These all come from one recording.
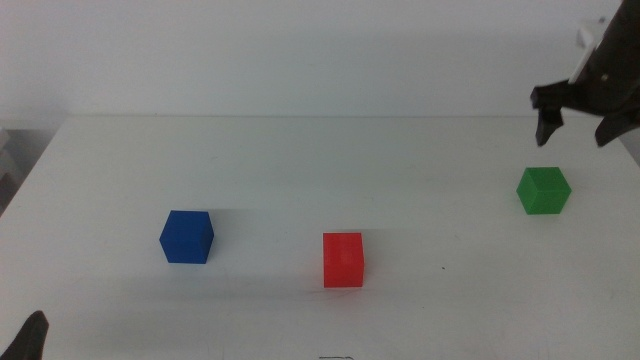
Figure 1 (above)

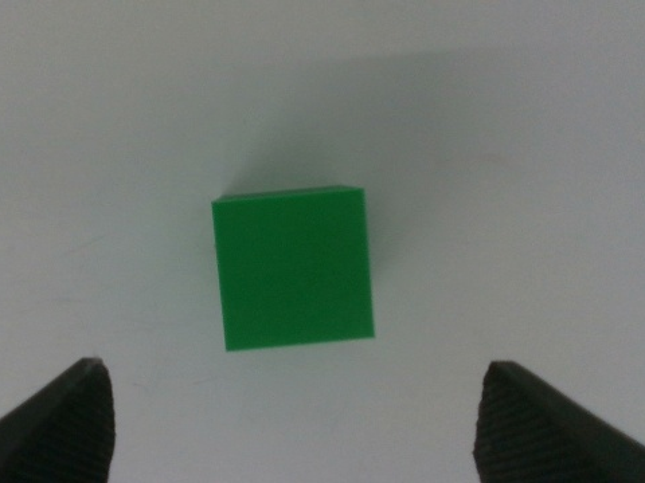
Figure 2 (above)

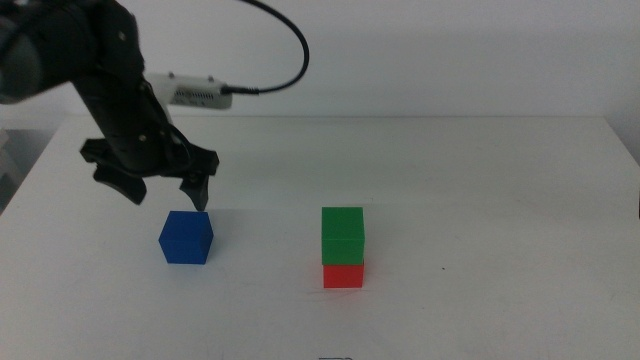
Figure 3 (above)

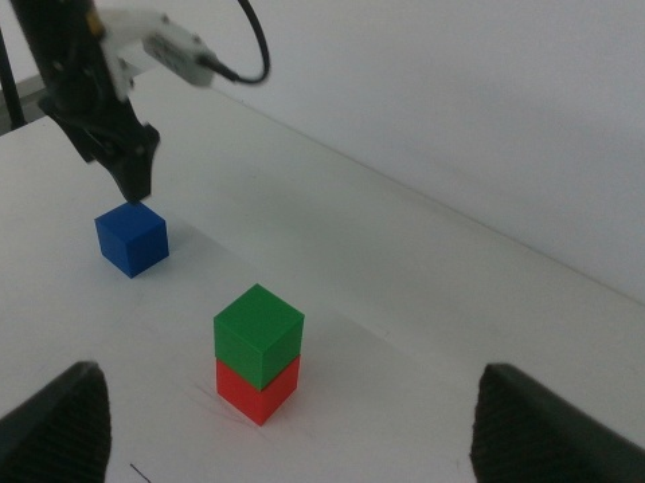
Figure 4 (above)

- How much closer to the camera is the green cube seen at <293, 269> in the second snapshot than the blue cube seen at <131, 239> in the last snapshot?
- 38.9 cm
